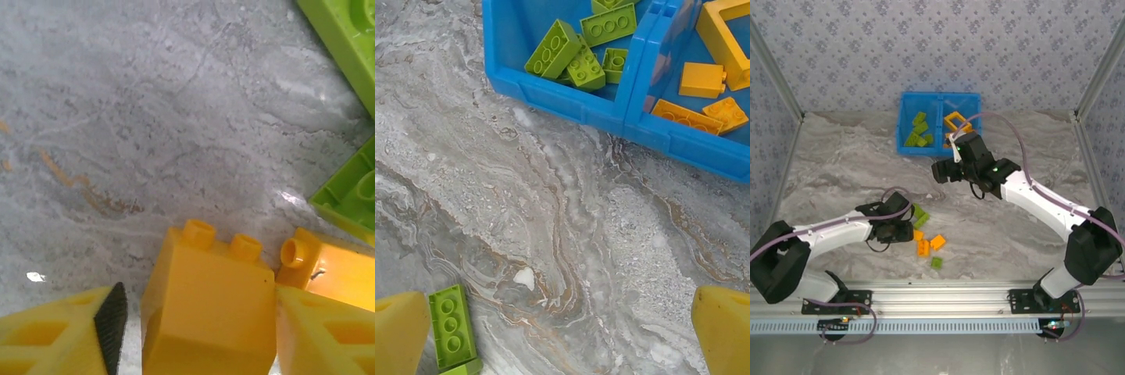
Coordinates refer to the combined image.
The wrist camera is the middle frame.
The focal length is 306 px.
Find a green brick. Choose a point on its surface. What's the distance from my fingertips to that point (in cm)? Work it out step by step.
Where the fingertips would meet: at (560, 303), depth ≈ 9.3 cm
Green brick: at (450, 324), depth ≈ 27.1 cm
Ahead = object depth - fingertip depth = 27.1 - 9.3 = 17.8 cm
Right of the fingertips ≈ -9.6 cm
Down from the fingertips ≈ 8.7 cm
Total distance = √(ahead² + right² + down²) = √(17.8² + (-9.6)² + 8.7²) = 22.0 cm
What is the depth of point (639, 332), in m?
0.253
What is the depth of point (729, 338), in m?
0.075
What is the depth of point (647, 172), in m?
0.303
